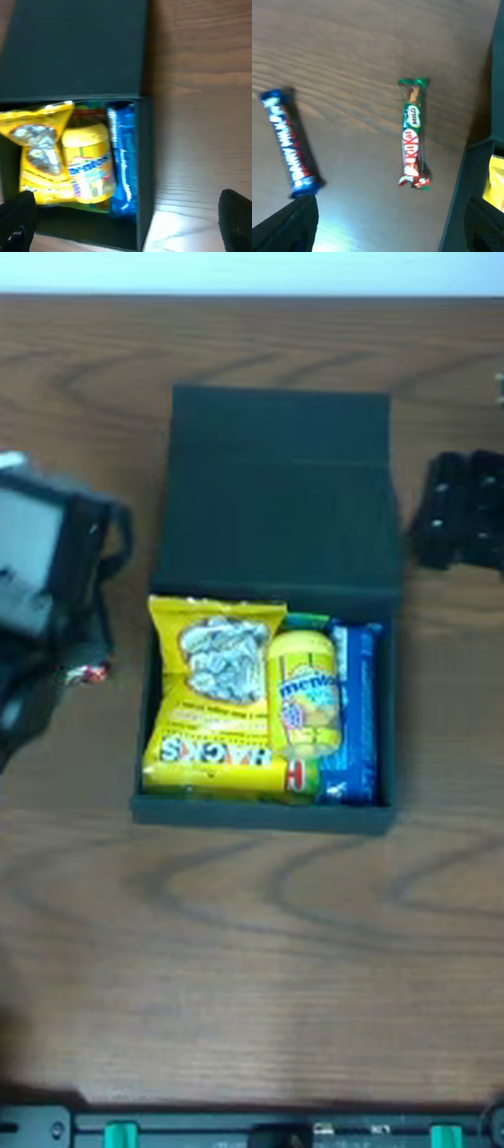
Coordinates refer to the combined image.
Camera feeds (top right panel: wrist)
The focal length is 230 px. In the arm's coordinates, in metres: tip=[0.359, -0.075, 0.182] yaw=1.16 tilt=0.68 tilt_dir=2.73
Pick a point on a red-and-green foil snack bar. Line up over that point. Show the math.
Red-and-green foil snack bar: pixel (413, 133)
Where the gripper would land: (388, 188)
Gap right in the picture: about 0.029 m
Gap up in the picture: about 0.064 m
Picture right, in the arm's axes = (cos(yaw), sin(yaw)) = (cos(1.16), sin(1.16)) = (0.399, 0.917)
Picture up, in the arm's axes = (-sin(yaw), cos(yaw)) = (-0.917, 0.399)
Move = gap right * picture right + gap up * picture up = 0.029 * (0.399, 0.917) + 0.064 * (-0.917, 0.399) = (-0.047, 0.052) m
Target = tip + move = (0.359, -0.075) + (-0.047, 0.052) = (0.312, -0.023) m
Distance to move = sqrt((-0.047)^2 + 0.052^2) = 0.070 m
Lined up before the move (within 0.02 m)? 0.070 >= 0.02, so no
